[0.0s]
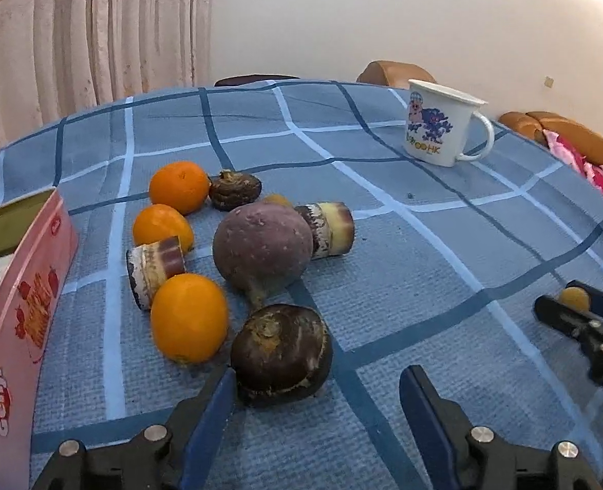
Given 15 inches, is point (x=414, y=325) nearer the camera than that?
yes
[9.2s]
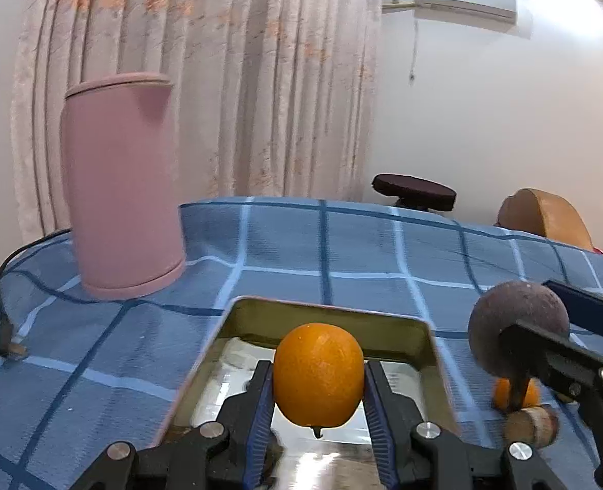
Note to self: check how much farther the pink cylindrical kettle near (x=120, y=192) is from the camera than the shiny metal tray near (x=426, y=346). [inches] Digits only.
2.3
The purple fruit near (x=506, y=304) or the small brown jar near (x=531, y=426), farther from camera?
small brown jar
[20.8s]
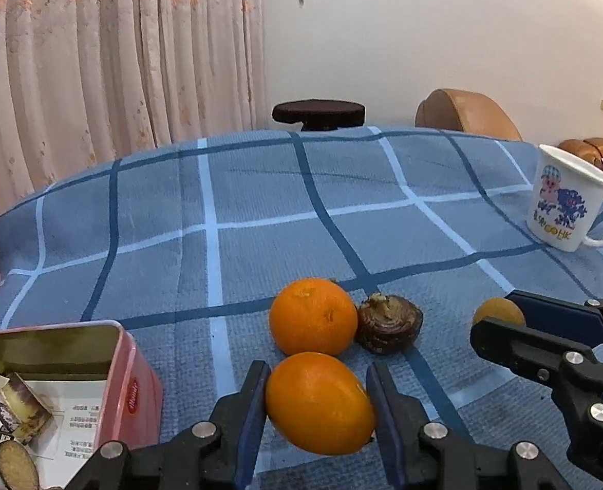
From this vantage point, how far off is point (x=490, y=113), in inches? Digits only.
44.4
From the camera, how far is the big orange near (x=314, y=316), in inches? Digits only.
6.0
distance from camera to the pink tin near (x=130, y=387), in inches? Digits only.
4.4
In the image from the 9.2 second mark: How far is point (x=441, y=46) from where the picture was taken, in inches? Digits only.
80.7
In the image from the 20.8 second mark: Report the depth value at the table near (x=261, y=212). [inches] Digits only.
11.8
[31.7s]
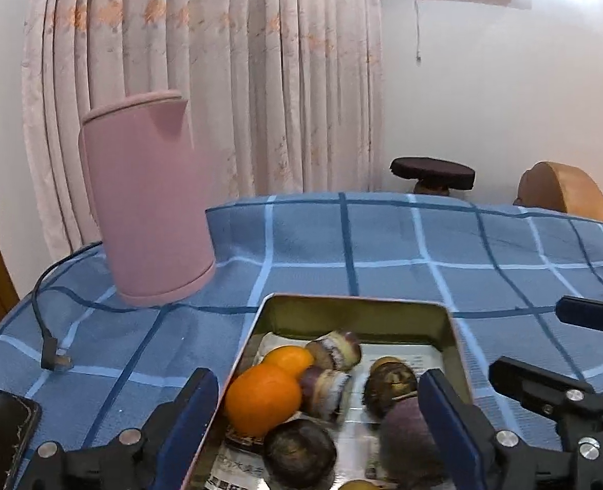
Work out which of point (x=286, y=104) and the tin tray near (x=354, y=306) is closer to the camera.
tin tray near (x=354, y=306)
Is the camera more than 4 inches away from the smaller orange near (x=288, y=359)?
yes
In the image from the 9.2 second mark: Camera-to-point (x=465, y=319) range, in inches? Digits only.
12.0
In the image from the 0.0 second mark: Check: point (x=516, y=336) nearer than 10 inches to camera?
yes
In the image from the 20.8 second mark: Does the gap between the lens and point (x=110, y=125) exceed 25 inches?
yes
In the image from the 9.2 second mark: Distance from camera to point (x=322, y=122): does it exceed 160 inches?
no
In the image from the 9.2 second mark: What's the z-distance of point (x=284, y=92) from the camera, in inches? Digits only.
56.5
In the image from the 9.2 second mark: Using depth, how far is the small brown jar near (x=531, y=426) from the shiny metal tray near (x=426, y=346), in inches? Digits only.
3.9
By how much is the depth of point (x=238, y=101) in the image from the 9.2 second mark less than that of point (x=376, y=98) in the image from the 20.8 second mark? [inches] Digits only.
40.3
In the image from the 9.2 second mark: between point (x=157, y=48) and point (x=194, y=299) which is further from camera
point (x=157, y=48)
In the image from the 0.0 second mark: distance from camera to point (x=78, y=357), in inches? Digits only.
4.9
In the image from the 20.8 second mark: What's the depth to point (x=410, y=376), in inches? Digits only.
6.0
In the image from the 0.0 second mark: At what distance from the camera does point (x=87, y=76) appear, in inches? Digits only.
39.0
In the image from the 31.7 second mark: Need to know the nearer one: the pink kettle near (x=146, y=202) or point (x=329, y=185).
pink kettle near (x=146, y=202)
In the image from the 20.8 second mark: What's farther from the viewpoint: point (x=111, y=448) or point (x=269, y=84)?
point (x=269, y=84)
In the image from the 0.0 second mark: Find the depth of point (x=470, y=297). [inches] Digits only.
6.7
